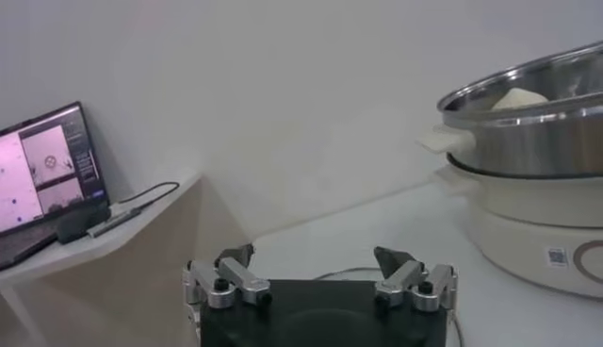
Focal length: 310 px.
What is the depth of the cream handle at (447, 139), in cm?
37.5
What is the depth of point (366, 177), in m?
0.728
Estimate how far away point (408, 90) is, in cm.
67.0
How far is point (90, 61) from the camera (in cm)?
69.1
